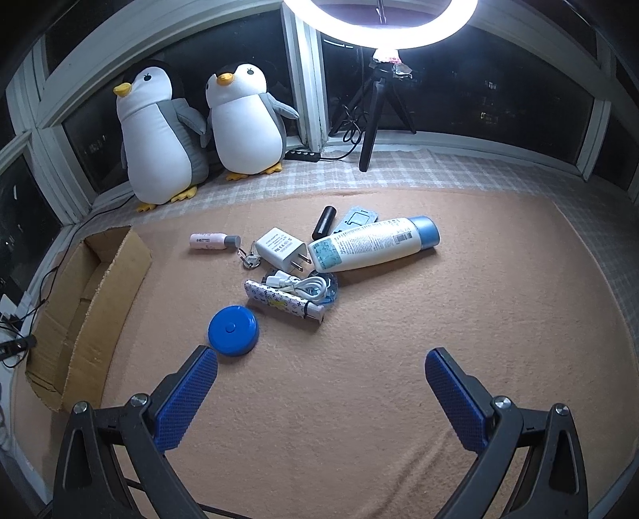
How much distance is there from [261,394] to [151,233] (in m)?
0.334

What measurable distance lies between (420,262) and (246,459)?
0.260 meters

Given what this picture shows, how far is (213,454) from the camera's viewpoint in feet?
0.510

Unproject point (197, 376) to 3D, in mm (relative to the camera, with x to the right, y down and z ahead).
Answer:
(-51, 41, 87)

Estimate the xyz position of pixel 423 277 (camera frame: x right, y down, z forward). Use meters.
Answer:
(0.108, 0.000, 0.246)

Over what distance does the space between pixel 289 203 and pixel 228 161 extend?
0.154m

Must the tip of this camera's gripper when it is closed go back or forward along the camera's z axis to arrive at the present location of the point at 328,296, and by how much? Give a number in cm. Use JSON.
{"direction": "forward", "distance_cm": 9.0}

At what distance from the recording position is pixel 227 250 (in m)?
0.295

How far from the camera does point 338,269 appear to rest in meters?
0.237

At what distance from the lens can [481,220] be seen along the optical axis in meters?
0.293

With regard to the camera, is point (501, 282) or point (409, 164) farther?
point (409, 164)

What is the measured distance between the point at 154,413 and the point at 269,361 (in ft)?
0.501

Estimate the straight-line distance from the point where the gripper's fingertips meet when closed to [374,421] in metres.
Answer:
0.097

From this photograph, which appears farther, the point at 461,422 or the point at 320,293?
the point at 320,293

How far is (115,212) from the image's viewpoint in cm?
43.3

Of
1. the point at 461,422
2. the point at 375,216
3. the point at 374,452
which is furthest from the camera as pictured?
the point at 375,216

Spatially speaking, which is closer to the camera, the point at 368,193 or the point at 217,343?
the point at 217,343

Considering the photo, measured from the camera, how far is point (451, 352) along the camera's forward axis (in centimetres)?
19.5

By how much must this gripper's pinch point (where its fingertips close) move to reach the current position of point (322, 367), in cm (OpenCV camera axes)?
(0.0, 4.1, 7.1)

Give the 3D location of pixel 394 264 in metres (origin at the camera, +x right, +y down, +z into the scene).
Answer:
(0.080, -0.015, 0.260)

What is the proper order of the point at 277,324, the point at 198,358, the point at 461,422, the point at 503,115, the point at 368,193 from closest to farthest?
1. the point at 461,422
2. the point at 198,358
3. the point at 277,324
4. the point at 368,193
5. the point at 503,115

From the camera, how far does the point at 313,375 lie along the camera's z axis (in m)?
0.197

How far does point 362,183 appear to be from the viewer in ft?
1.190

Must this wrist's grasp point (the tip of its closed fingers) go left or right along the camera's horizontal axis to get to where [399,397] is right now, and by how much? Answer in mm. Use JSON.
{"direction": "right", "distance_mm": 63}

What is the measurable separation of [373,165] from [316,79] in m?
0.193

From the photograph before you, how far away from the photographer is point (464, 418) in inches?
2.57

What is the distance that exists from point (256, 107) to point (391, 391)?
0.418 m
